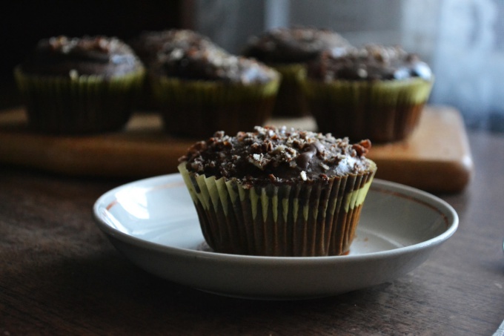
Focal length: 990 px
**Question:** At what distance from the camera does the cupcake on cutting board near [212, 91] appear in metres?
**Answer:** 0.555 m

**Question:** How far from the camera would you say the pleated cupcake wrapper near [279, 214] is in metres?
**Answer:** 0.371 m

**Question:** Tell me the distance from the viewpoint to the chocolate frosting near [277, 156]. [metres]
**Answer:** 0.369 m

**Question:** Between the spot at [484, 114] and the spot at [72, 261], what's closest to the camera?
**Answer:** the spot at [72, 261]

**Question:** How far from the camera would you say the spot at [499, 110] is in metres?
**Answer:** 0.700 m

